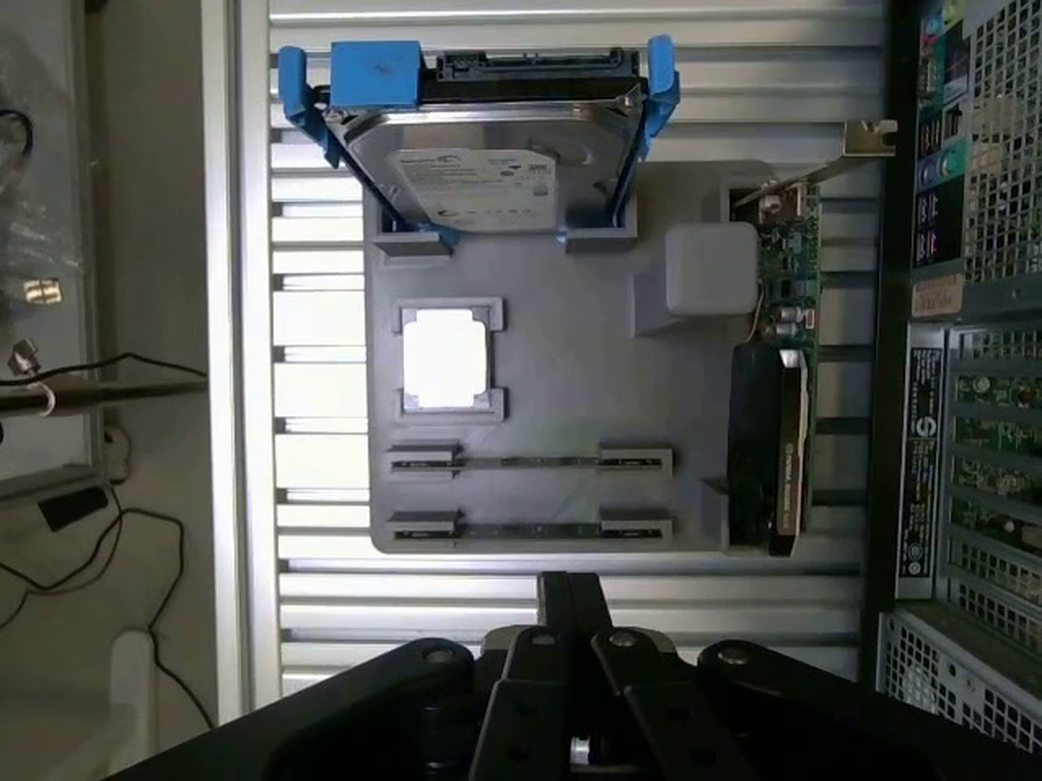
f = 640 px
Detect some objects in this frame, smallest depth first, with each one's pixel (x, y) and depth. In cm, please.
- light grey plastic block: [702, 269], 20.0 cm
- light grey plastic block: [621, 238], 30.3 cm
- light grey plastic block: [715, 501], 31.6 cm
- light grey plastic block: [665, 456], 31.9 cm
- light grey plastic block: [411, 248], 31.9 cm
- light grey plastic block: [445, 453], 32.3 cm
- light grey plastic block: [621, 523], 32.3 cm
- light grey plastic block: [402, 521], 32.9 cm
- grey plastic tray: [572, 371], 34.0 cm
- clear plastic bag: [39, 231], 109.3 cm

